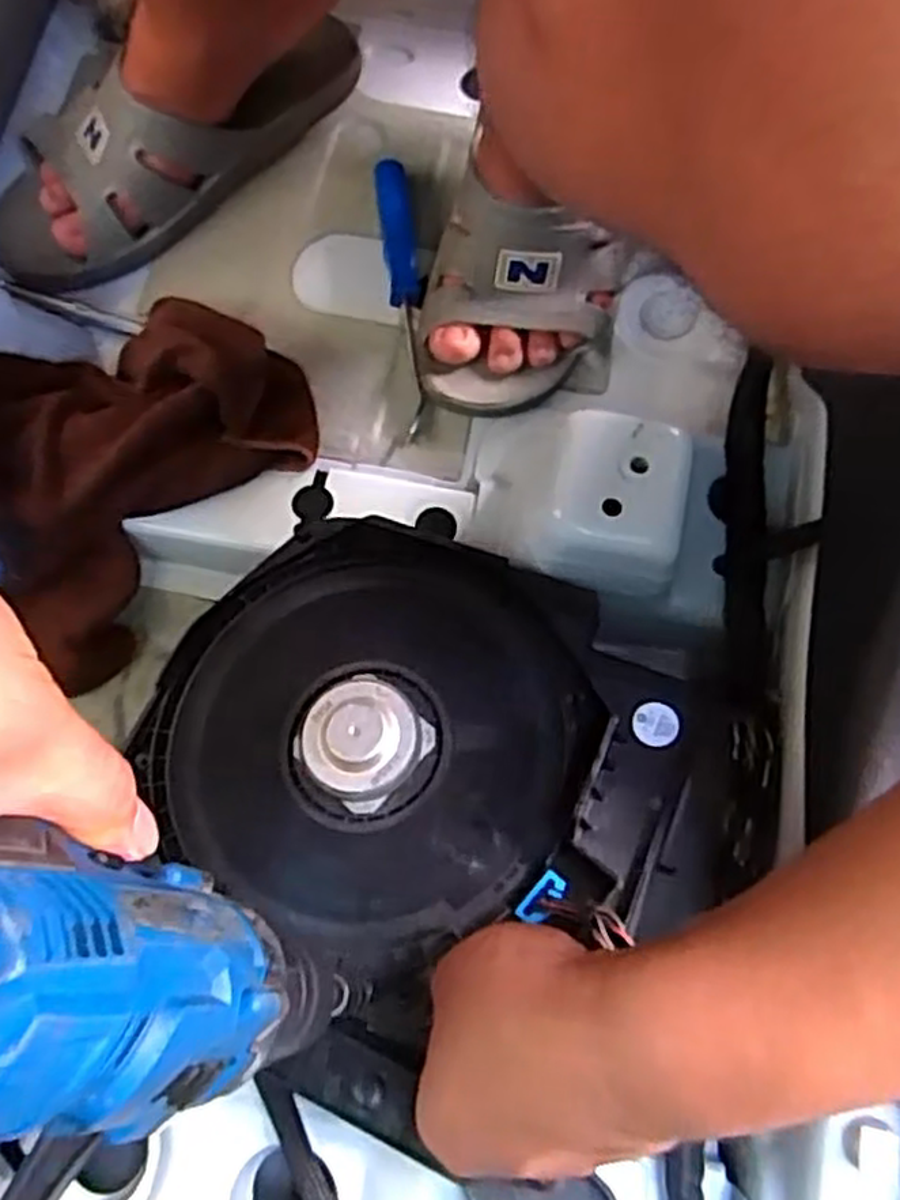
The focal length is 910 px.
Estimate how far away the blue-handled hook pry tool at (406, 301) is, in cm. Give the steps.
Opposite edges: (388, 158), (422, 426)
True size across the view ≈ 17.7 cm
Apparent size = √((422 − 388)² + (426 − 158)²) = 270 px
Distance from the camera = focal length × true size ÷ apparent size = 910 × 17.7 ÷ 270 = 59.7 cm
